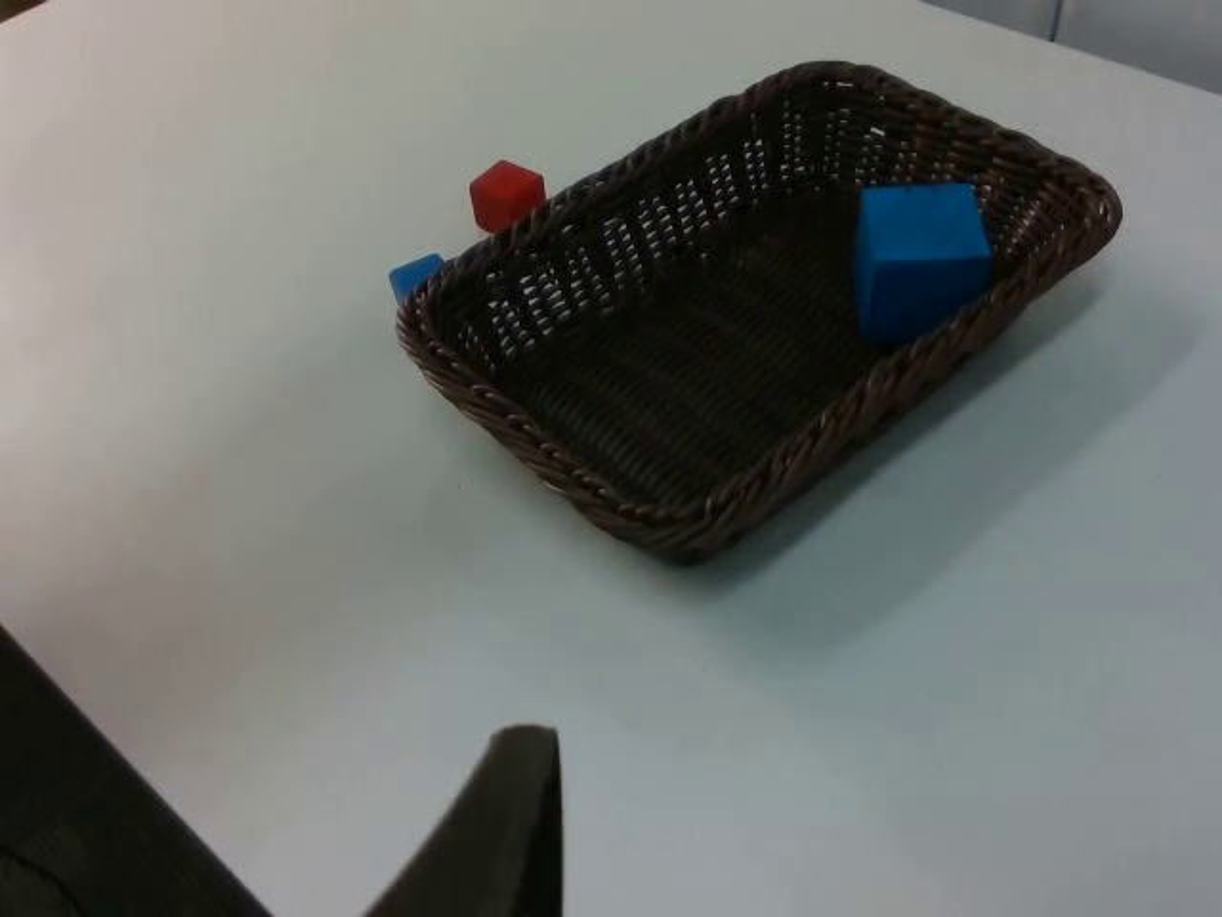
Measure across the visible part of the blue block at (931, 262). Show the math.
Actual span ≈ 5.9 cm
Endpoints: (856, 268), (991, 259)
Apparent span = sqrt((991 - 856)^2 + (268 - 259)^2) = 135 px
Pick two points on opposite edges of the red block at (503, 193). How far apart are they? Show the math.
Actual span ≈ 4.1 cm
Endpoints: (473, 215), (534, 172)
Apparent span = sqrt((534 - 473)^2 + (215 - 172)^2) = 75 px
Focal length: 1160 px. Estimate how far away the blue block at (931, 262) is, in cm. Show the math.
Depth = focal length * actual span / apparent span = 1160 * 5.9 / 135 = 50.7 cm
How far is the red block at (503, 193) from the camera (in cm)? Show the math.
Depth = focal length * actual span / apparent span = 1160 * 4.1 / 75 = 63.4 cm
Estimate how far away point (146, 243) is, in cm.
66.1
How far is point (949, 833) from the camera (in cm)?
40.2
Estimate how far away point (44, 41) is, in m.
0.825
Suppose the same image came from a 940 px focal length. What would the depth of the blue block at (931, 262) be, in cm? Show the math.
Depth = focal length * actual span / apparent span = 940 * 5.9 / 135 = 41.1 cm
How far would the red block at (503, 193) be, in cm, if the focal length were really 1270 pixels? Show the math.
Depth = focal length * actual span / apparent span = 1270 * 4.1 / 75 = 69.4 cm
